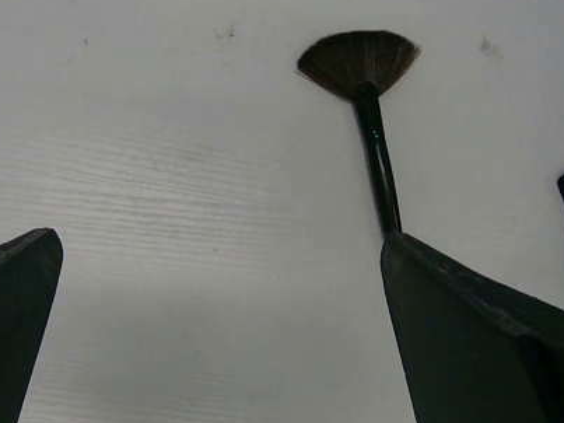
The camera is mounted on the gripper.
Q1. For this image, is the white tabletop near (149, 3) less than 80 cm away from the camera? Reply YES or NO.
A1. YES

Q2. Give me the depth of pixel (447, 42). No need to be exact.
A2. 40 cm

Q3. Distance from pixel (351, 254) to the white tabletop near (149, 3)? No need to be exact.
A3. 21 cm

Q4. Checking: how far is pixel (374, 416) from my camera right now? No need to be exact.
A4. 36 cm

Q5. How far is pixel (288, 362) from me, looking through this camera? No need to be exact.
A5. 35 cm

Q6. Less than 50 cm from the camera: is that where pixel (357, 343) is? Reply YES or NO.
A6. YES

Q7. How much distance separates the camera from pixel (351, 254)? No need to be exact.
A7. 36 cm

